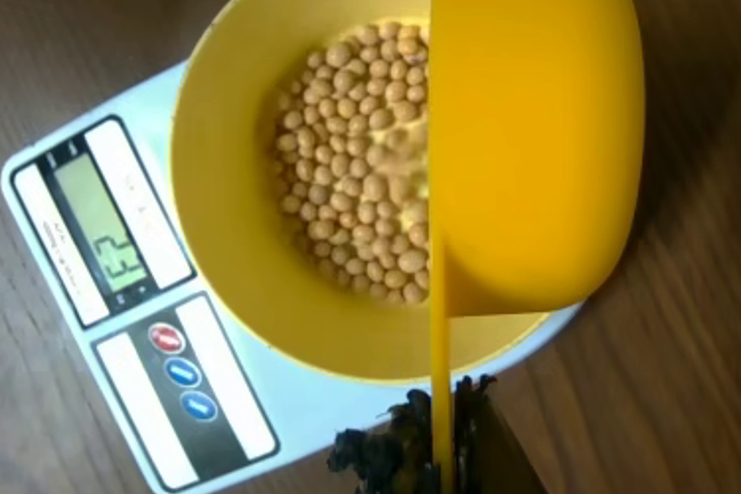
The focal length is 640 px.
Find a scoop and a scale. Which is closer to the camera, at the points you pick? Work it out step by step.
Scoop: pixel (544, 133), depth ≈ 9.3 cm
Scale: pixel (224, 410), depth ≈ 24.3 cm
Depths: 9.3 < 24.3
Closer to the camera: scoop
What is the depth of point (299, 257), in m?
0.208
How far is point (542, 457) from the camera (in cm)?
25.8
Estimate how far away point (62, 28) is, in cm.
25.5
